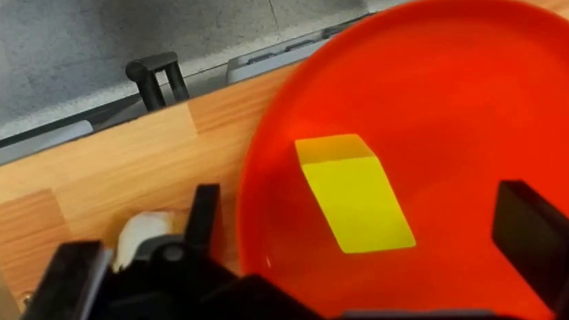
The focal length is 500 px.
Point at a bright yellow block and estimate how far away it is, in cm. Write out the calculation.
Position in the image: (344, 172)
Edges: (321, 208), (387, 178)
Apparent span = √((387 − 321)² + (208 − 178)²) = 72 px
Actual span ≈ 2.4 cm
Depth = focal length × actual span / apparent span = 500 × 2.4 / 72 = 16.7 cm
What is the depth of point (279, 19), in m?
0.760
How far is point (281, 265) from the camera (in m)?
0.229
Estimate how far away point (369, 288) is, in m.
0.233
